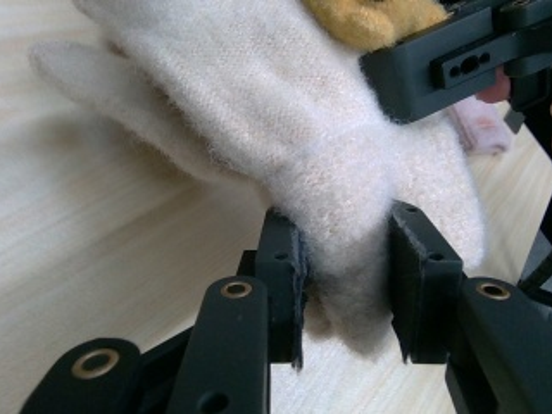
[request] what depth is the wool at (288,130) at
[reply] 8.7 cm.
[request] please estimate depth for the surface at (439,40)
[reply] 10.1 cm.
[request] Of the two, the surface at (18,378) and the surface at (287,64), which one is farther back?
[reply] The surface at (18,378).
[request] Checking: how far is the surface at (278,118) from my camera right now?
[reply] 8.7 cm.
